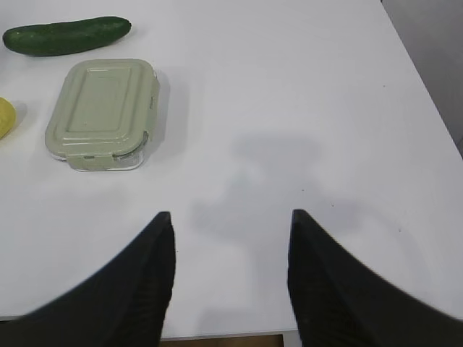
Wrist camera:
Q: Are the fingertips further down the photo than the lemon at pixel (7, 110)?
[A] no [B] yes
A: [B]
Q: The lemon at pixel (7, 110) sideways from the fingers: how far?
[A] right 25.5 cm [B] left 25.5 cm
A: [B]
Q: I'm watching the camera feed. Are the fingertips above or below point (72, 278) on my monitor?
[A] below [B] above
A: [B]
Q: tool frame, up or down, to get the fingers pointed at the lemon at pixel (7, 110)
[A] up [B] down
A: [B]
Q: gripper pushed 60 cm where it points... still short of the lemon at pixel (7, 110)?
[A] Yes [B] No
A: [B]
